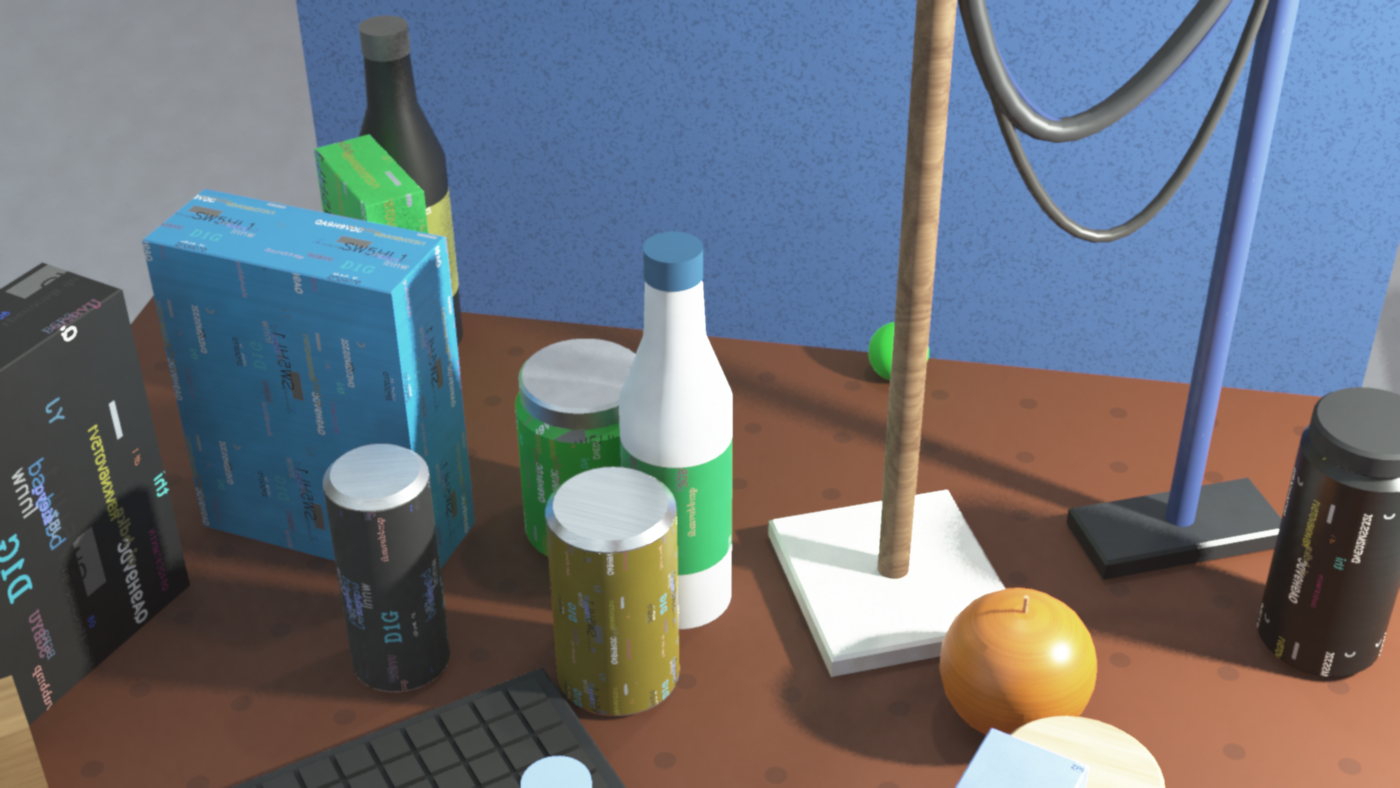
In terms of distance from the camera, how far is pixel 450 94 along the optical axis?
1.548m

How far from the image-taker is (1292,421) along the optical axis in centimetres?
116.3

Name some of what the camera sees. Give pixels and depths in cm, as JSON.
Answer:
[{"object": "jar", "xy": [1338, 538], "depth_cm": 91.7}, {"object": "bottle", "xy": [683, 422], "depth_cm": 92.7}]

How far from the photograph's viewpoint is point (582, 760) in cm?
90.8

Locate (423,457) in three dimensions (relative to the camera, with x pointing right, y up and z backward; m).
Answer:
(-0.153, -0.035, -0.997)

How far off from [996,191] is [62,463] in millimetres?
846

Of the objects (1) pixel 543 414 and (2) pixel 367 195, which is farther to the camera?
(2) pixel 367 195

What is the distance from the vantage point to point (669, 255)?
892 millimetres

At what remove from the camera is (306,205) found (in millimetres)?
2826

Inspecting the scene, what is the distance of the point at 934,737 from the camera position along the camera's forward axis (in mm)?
942

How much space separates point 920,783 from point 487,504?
32.9 cm

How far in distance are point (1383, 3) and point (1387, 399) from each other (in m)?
0.549

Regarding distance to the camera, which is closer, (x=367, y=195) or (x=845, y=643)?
(x=845, y=643)

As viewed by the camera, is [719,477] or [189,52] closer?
[719,477]

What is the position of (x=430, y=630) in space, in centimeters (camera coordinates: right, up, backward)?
(-14.2, -12.5, -95.3)

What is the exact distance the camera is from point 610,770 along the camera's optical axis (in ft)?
2.975

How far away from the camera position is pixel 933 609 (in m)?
1.000

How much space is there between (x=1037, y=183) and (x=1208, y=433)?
0.213 metres
